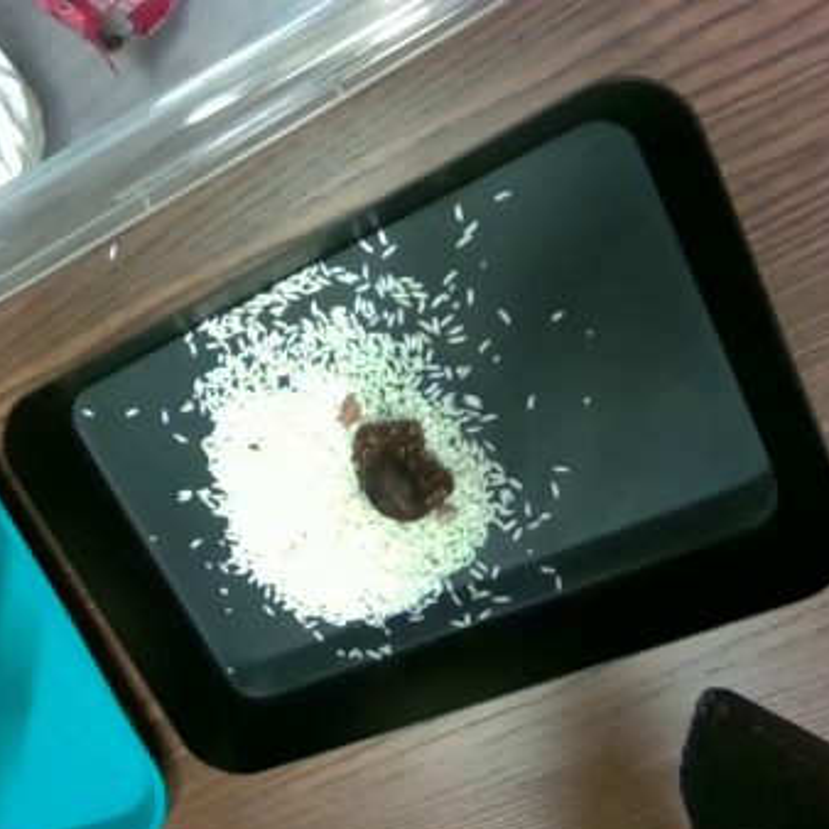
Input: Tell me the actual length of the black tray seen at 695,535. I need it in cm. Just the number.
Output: 28.4
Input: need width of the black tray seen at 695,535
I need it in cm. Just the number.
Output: 19.7
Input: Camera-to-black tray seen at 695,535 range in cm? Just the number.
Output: 31.1
